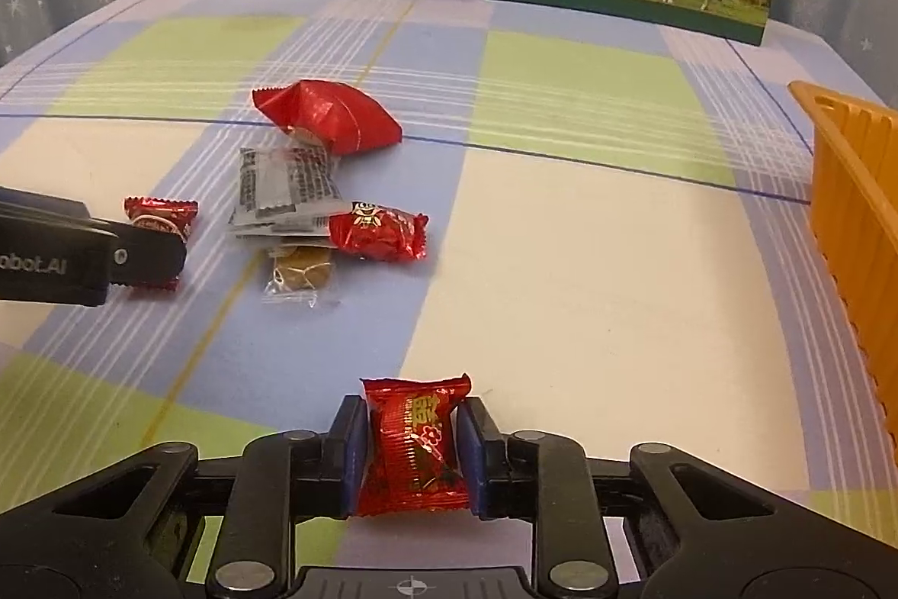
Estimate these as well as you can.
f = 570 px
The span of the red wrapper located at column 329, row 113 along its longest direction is 2.6 in.
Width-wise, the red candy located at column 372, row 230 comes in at 0.8 in.
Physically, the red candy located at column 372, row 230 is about 1.5 in in length.
